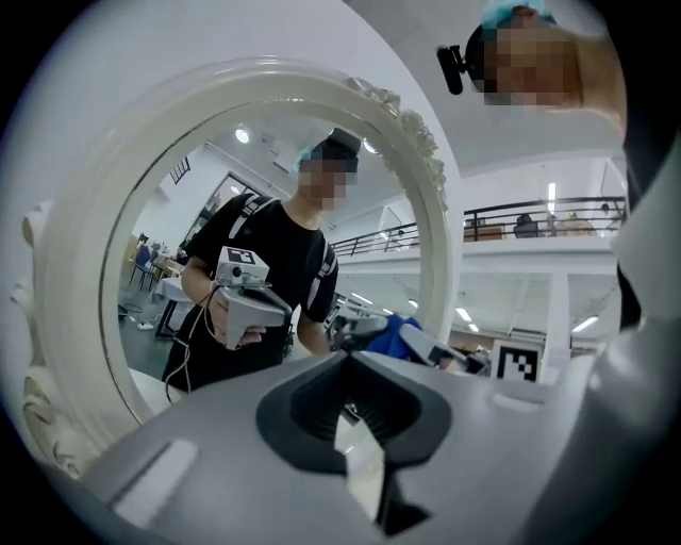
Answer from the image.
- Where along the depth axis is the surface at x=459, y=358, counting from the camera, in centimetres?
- 14.3cm
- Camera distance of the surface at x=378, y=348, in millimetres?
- 226mm
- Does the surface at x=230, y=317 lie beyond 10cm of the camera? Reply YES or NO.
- YES
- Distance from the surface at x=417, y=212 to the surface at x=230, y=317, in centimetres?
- 39.0cm
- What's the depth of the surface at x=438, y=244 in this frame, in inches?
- 12.6in
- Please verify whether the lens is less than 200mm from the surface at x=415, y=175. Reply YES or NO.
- NO
